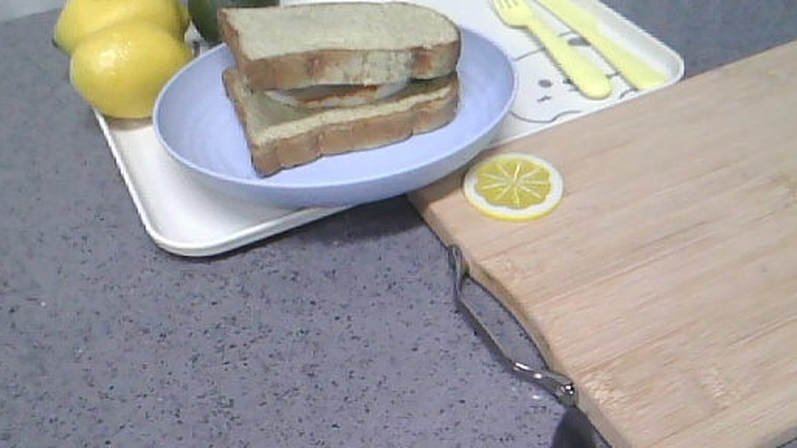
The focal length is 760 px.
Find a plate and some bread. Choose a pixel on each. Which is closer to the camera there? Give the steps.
Plate: pixel (196, 124), depth ~ 49.4 cm
Bread: pixel (286, 47), depth ~ 43.2 cm
Compare the depths: 43.2 < 49.4
Closer: bread
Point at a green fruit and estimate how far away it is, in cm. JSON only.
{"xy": [203, 24], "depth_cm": 54.8}
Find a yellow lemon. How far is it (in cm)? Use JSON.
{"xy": [124, 62], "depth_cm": 48.3}
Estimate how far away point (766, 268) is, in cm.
39.3
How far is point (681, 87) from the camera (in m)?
0.505
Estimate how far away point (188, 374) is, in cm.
38.0
